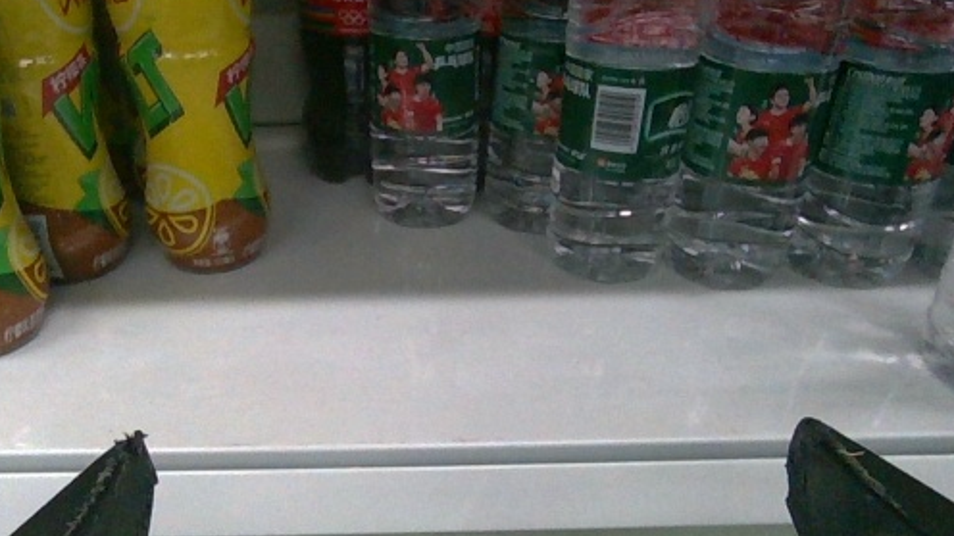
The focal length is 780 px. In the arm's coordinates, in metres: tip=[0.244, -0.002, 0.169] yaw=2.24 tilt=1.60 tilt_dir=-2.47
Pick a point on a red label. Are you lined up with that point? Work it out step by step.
Red label: at (335, 12)
Where the gripper would land if lowered vertically: below the image
Error right in the image ≈ -0.043 m
Error up in the image ≈ 0.401 m
Image right, in the arm's axes = (cos(yaw), sin(yaw)) = (cos(2.24), sin(2.24)) = (-0.620, 0.784)
Image up, in the arm's axes = (-sin(yaw), cos(yaw)) = (-0.784, -0.620)
Move = error right × image right + error up × image up = -0.043 × (-0.620, 0.784) + 0.401 × (-0.784, -0.620) = (-0.288, -0.282) m
Target = tip + move = (0.244, -0.002) + (-0.288, -0.282) = (-0.044, -0.284) m
Length of the move = √((-0.288)² + (-0.282)²) = 0.403 m
Lined up (within 0.02 m)? 0.403 ≥ 0.02, so no
